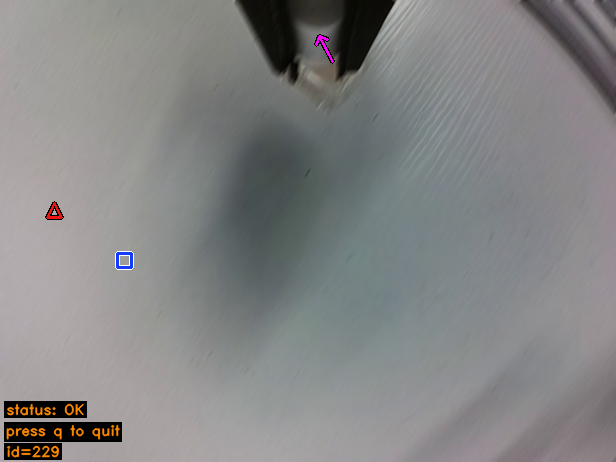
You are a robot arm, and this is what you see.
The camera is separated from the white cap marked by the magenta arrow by eight centimetres.
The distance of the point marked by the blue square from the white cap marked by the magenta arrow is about sixteen centimetres.
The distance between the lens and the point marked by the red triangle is sixteen centimetres.
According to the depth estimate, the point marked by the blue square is seventeen centimetres from the camera.
